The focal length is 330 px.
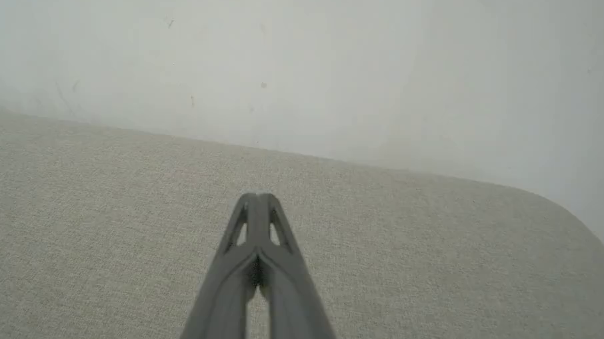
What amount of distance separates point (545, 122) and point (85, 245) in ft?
2.106

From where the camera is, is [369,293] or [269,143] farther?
[269,143]

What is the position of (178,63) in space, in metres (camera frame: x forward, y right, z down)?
(0.525, -0.207, -0.178)

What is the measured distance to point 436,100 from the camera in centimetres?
53.9

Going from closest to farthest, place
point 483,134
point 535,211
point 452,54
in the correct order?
point 535,211, point 452,54, point 483,134

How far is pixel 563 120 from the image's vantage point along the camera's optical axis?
0.545 metres

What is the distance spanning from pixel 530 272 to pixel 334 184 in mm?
203

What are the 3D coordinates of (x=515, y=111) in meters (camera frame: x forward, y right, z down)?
(0.542, 0.326, -0.090)

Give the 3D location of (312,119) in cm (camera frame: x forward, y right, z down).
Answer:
(57.1, 1.6, -8.6)

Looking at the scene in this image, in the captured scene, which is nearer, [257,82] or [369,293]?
[369,293]

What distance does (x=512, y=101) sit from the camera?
20.94 inches

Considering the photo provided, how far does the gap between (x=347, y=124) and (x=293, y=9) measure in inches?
8.08

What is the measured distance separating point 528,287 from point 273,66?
41.8 cm

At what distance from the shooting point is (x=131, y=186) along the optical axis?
32.5 centimetres

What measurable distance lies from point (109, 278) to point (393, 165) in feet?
1.630

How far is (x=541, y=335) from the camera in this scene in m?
0.274

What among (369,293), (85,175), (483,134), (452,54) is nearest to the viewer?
(369,293)

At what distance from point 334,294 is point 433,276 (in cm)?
9.5

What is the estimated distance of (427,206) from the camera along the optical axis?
392 millimetres

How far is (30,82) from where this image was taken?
0.560 metres

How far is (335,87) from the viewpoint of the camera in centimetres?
53.5

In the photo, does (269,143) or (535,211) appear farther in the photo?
(269,143)

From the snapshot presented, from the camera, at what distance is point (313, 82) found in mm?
533
